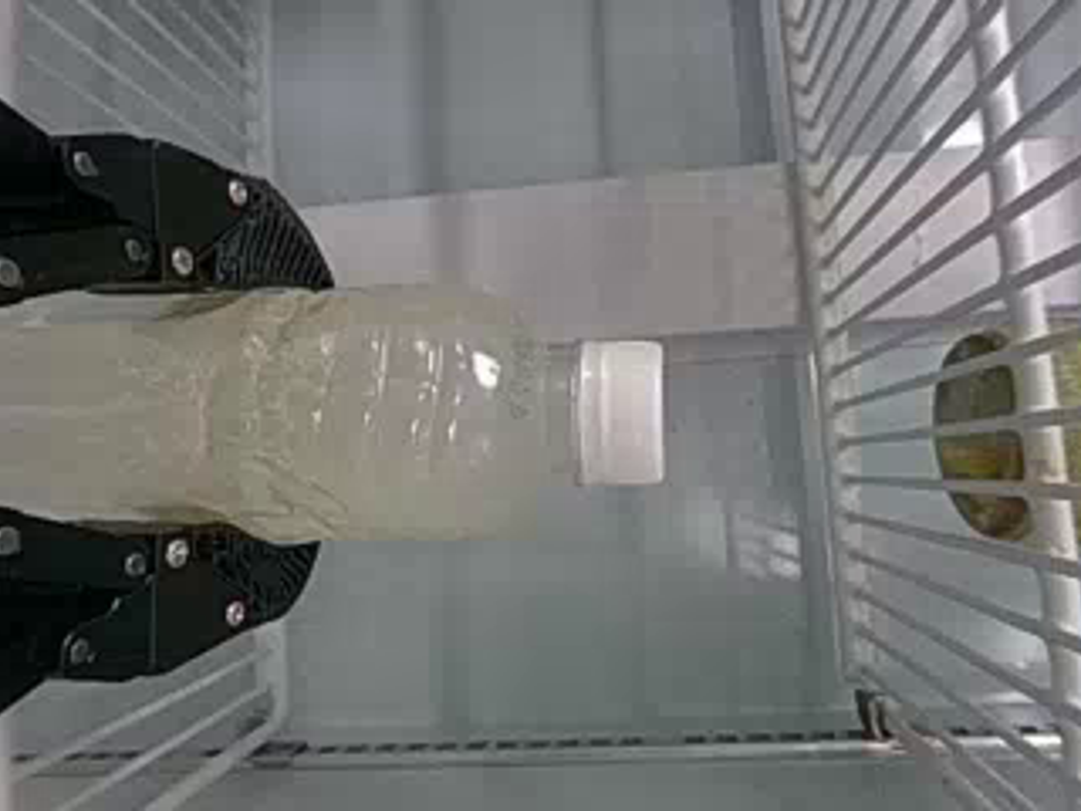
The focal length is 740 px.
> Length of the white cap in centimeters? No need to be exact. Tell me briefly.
That's around 3 cm.
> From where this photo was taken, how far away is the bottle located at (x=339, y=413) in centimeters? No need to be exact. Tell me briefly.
Roughly 14 cm from the viewpoint.
